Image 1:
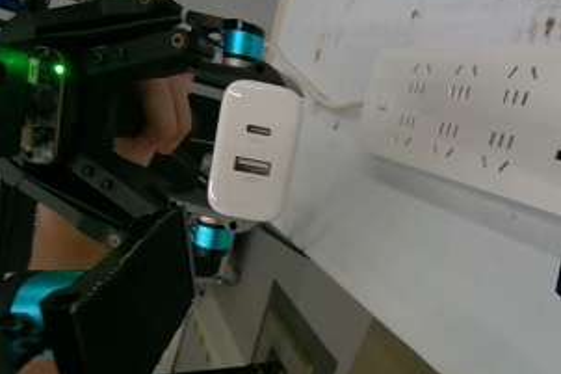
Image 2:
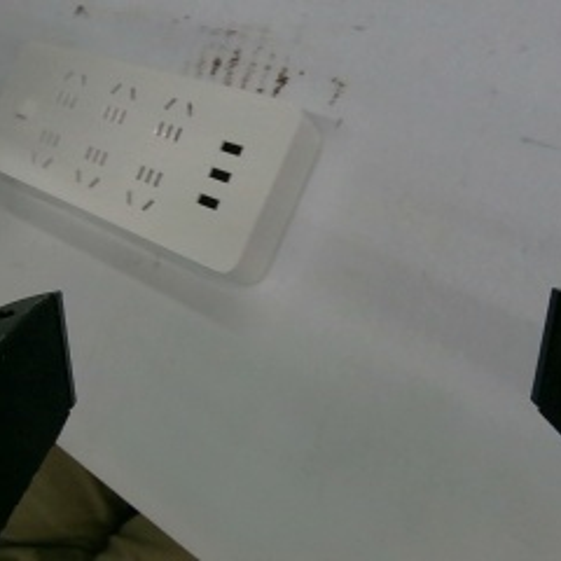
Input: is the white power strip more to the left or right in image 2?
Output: left
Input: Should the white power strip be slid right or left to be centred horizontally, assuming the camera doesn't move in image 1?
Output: left
